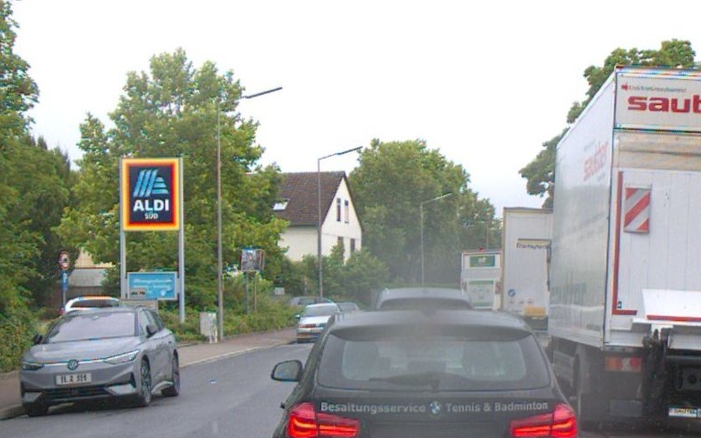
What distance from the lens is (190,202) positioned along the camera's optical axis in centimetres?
6167

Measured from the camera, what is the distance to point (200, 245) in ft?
201

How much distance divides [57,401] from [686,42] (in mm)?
57501

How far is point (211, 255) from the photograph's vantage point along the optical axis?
201ft

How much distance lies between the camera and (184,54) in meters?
64.0

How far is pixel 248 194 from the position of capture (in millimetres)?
63942

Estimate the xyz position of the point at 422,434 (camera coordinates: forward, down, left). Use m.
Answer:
(7.33, 1.05, -0.37)

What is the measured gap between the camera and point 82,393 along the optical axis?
21760 mm

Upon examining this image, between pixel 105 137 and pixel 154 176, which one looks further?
pixel 105 137

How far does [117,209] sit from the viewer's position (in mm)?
60643

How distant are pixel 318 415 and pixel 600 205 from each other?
7901 mm

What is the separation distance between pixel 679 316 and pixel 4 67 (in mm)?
23402

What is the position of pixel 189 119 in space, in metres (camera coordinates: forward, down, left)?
(61.51, -3.95, 6.71)

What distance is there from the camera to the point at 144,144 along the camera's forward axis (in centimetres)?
6210

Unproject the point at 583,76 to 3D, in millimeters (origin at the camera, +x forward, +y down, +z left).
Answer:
(71264, -6686, -11507)

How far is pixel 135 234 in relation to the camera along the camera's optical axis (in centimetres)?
6132

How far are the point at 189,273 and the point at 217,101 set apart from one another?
8.83m

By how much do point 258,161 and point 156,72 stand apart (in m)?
5.74

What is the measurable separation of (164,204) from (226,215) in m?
10.5
